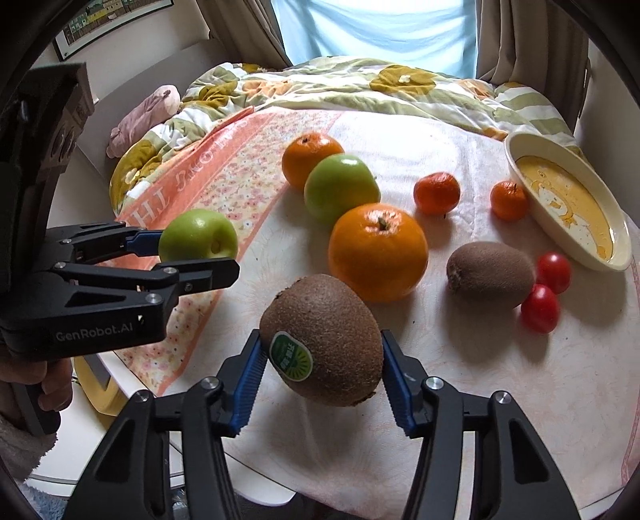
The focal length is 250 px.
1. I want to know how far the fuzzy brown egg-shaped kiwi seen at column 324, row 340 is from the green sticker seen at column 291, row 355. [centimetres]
1.4 centimetres
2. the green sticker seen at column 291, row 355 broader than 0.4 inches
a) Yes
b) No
a
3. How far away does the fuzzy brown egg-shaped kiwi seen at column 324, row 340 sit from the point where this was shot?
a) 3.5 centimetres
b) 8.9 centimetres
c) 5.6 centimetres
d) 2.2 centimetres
b
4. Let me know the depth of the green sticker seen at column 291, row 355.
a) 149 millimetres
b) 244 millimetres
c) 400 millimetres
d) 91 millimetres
d
